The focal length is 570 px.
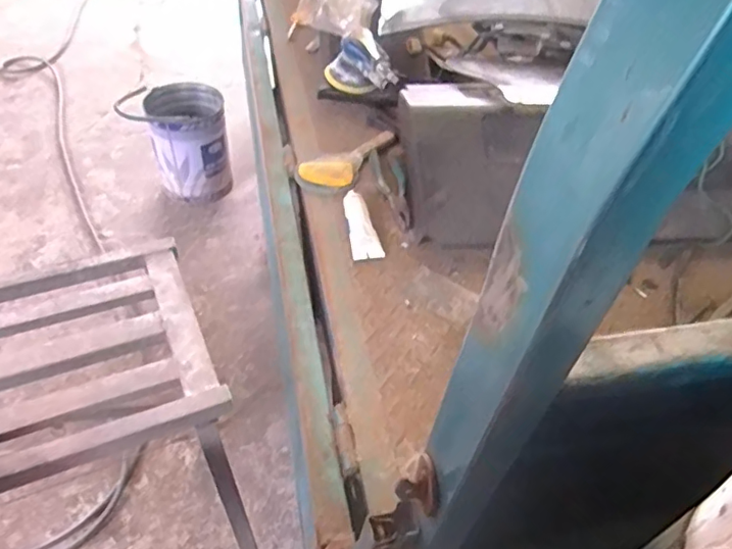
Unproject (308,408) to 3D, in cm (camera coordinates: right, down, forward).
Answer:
(-7.7, 18.1, 77.7)

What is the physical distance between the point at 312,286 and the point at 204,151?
1.30 m

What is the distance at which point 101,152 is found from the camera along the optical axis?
7.784 feet

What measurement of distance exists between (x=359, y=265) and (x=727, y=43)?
2.612 ft

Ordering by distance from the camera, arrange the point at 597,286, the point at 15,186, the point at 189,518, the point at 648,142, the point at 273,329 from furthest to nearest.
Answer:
the point at 15,186 → the point at 273,329 → the point at 189,518 → the point at 597,286 → the point at 648,142

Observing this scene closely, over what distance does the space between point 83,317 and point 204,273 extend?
99.9 centimetres

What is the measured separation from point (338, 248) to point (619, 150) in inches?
31.02

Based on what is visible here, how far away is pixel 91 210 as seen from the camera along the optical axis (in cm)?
208.4

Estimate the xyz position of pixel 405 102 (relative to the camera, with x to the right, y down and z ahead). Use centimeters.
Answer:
(7.2, -31.1, 103.9)

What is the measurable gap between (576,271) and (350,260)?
74.2 centimetres

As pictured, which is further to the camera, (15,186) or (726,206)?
(15,186)

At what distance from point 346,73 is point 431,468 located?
3.313ft

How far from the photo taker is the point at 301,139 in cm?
113.5

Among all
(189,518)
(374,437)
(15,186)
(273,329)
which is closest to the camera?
(374,437)

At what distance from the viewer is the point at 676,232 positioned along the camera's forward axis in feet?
3.34

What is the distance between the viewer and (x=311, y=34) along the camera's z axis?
1470mm

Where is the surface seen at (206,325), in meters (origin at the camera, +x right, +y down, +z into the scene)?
(-0.490, 0.155, 1.767)

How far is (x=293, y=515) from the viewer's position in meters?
1.35

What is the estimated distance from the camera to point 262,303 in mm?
1825

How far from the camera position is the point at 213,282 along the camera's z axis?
6.126ft

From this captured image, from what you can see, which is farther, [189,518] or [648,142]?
[189,518]

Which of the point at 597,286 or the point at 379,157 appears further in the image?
the point at 379,157

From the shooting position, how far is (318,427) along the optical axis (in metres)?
0.75
